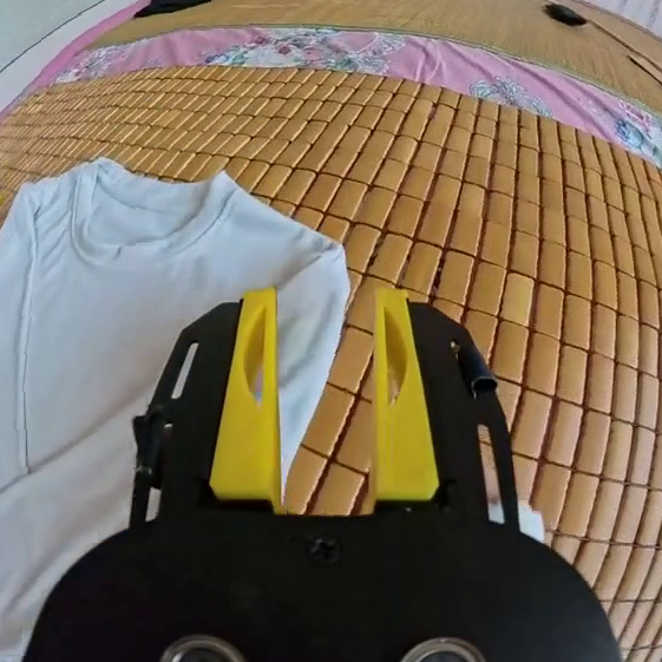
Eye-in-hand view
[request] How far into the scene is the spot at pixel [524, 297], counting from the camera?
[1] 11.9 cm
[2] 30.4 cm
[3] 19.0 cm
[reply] [3] 19.0 cm
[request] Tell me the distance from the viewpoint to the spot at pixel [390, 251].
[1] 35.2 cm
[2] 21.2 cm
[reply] [2] 21.2 cm
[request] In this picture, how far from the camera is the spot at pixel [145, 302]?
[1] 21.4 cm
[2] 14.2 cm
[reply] [1] 21.4 cm
